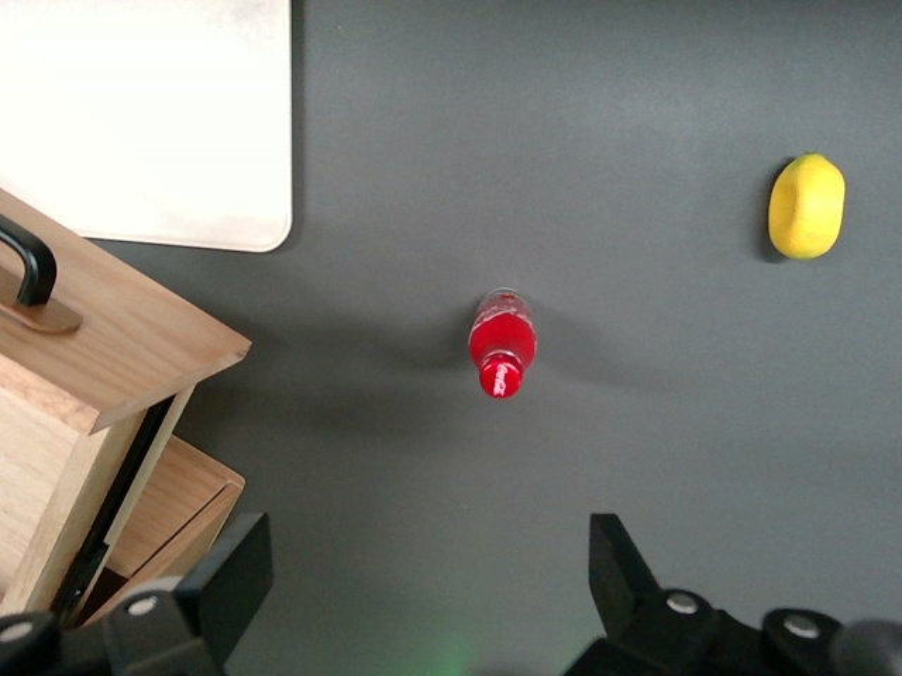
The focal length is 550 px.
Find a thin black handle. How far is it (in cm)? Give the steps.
Position in the image: (38, 280)
Edge pixels: (20, 226), (42, 303)
Size in pixels = √((42 − 20)² + (303 − 226)²) = 80 px
Actual size ≈ 4.0 cm
Distance = focal length × actual size / size in pixels = 550 × 4.0 / 80 = 27.5 cm
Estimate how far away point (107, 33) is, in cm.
49.3
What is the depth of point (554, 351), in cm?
53.8
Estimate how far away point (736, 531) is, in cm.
57.2
